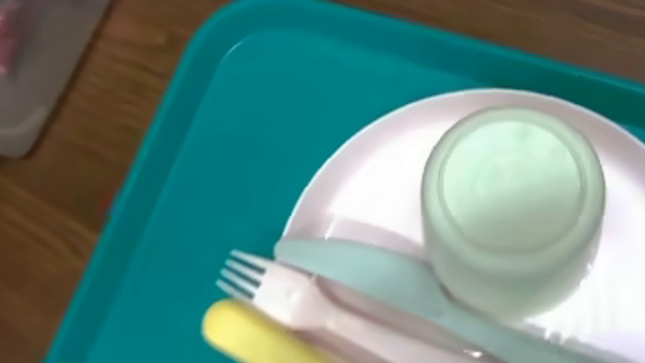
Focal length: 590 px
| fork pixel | x=286, y=297 |
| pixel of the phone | No phone visible. |
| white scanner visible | No. |
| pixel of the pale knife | x=493, y=336 |
